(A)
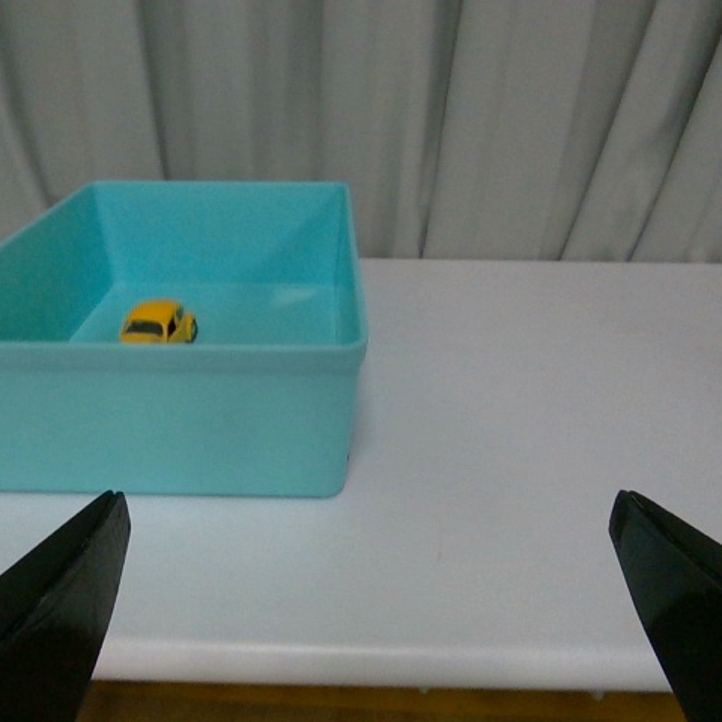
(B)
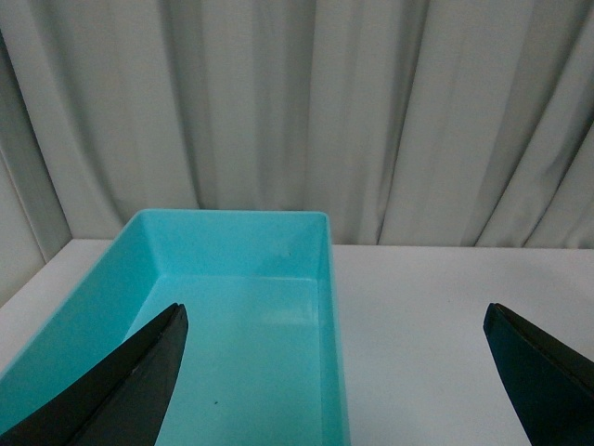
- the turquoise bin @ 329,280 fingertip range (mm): 252
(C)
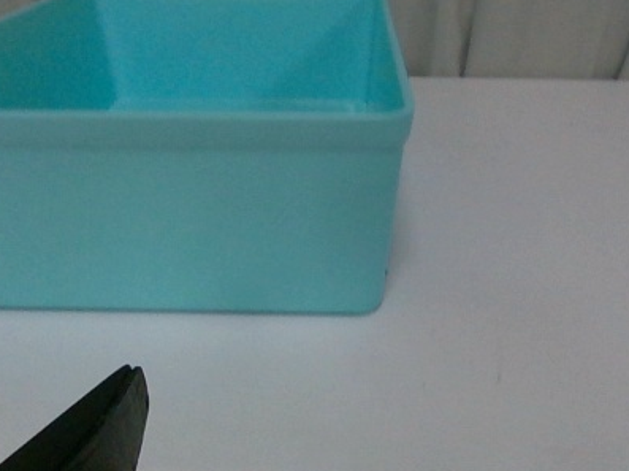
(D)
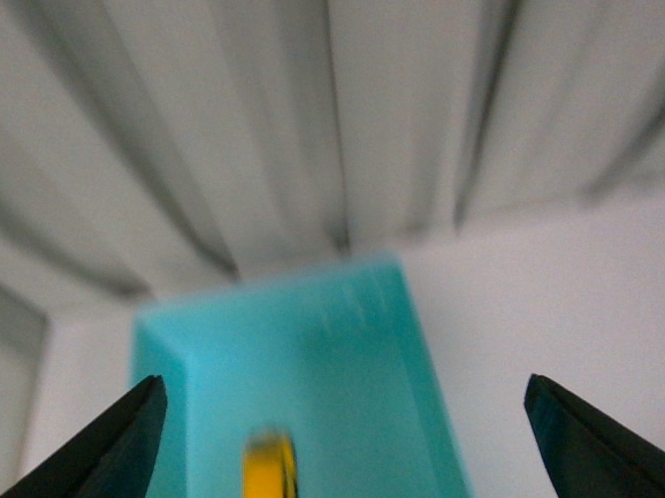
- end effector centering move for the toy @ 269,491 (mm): 30 left, 255 down
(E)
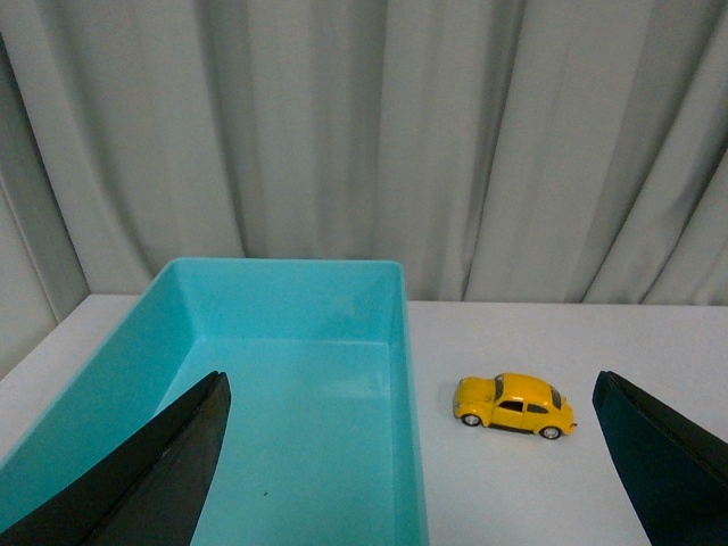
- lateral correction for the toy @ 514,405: right
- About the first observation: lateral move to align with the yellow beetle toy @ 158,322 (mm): 125 left
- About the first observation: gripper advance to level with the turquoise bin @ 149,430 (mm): 187
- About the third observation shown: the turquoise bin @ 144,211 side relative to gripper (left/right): left
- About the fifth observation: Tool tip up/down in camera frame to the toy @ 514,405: down
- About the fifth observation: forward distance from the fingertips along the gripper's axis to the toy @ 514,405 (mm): 210
